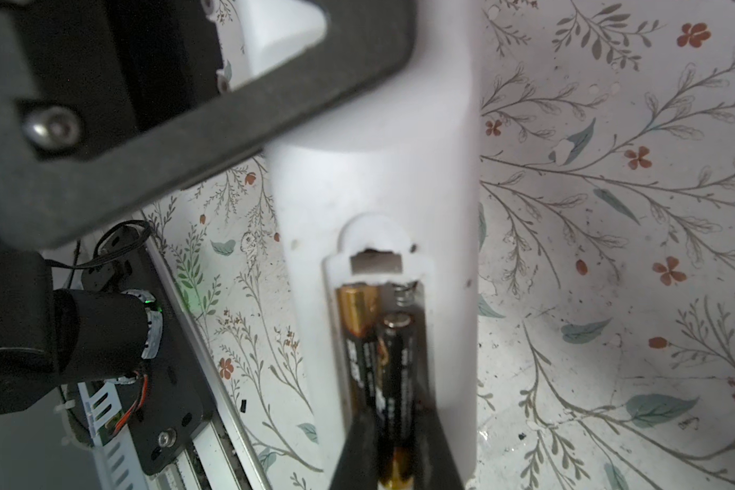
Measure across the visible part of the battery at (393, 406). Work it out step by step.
True span ≈ 4.3 cm
Edges: (391, 489), (396, 311)
Span in the image = √((396 - 391)² + (489 - 311)²) = 178 px
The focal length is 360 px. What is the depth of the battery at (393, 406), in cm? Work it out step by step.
Depth = focal length × true span / span in the image = 360 × 4.3 / 178 = 8.7 cm
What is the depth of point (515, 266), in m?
0.218
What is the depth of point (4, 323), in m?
0.197
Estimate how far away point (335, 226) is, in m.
0.079
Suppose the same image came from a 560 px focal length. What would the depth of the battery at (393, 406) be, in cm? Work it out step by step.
Depth = focal length × true span / span in the image = 560 × 4.3 / 178 = 13.5 cm
